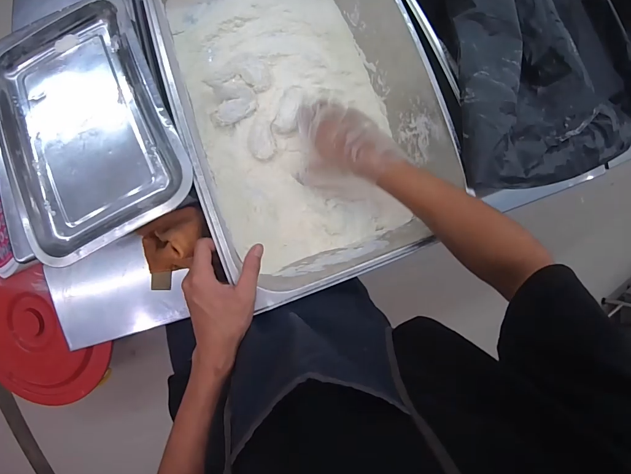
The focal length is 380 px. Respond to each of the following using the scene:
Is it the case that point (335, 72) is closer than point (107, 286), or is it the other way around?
point (107, 286)

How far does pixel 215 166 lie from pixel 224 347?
0.252 metres

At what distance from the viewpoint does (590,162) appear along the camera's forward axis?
513 mm

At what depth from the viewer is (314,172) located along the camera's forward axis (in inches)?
19.59

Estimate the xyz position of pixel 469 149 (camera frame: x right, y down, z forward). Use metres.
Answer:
(0.193, -0.109, 0.438)

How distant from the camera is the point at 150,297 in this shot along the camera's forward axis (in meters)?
0.501

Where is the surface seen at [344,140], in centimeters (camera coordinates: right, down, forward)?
(3.6, -11.7, 45.2)

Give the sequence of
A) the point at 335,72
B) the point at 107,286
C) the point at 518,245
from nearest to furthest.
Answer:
the point at 518,245
the point at 107,286
the point at 335,72

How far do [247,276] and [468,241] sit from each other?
8.88 inches

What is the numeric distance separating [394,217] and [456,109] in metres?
0.181

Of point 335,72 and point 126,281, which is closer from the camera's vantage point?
point 126,281

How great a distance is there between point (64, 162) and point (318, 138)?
0.320 m

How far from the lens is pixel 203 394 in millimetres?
357

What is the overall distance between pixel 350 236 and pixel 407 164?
5.99 inches

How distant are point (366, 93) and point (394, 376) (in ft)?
1.441

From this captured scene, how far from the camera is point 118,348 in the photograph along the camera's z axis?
122.8cm

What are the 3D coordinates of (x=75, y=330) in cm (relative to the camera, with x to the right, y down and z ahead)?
(-35.4, 13.7, 47.0)

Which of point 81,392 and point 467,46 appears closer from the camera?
point 467,46

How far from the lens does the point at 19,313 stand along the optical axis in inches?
30.80

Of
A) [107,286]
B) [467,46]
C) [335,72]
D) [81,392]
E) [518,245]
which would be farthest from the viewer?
[81,392]

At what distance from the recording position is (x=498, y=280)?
1.160 ft

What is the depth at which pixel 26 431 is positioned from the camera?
1119 mm

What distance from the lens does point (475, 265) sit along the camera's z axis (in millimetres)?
370
